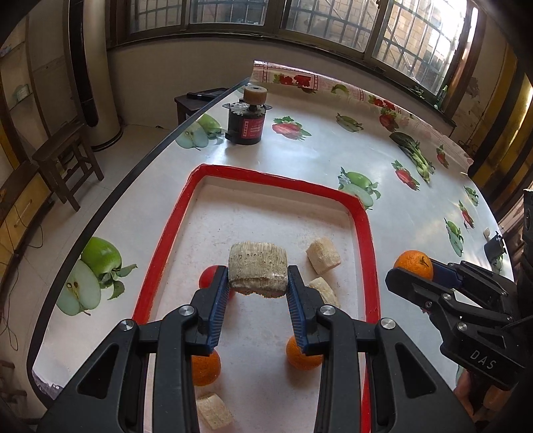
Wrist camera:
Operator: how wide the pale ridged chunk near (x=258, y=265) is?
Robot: 3.2 cm
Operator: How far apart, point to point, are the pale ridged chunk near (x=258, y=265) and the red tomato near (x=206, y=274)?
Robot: 7.1 cm
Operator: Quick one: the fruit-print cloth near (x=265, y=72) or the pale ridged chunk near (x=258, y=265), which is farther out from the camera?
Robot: the fruit-print cloth
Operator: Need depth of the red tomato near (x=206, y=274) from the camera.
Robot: 15.9 cm
